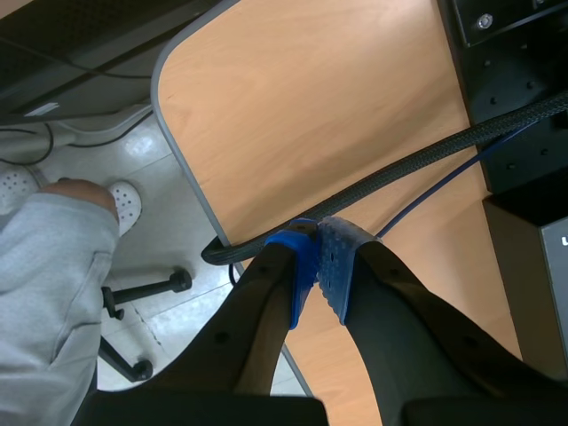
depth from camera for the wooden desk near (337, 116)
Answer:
29.0 cm from the camera.
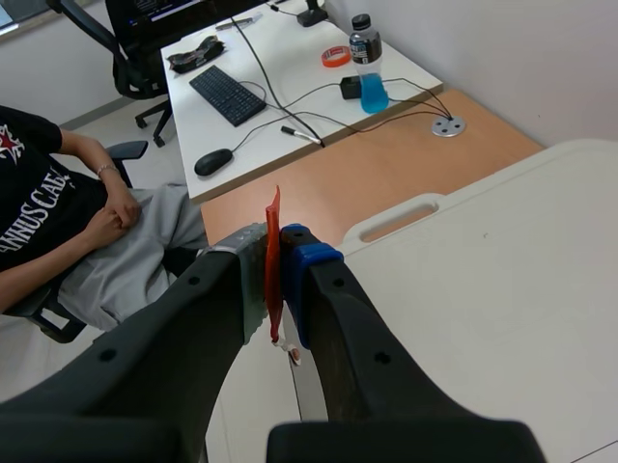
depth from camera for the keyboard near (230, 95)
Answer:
117.7 cm from the camera.
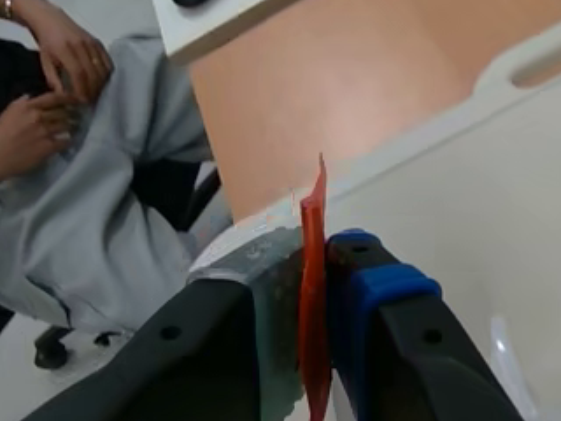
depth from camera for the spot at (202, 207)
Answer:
132.6 cm from the camera.
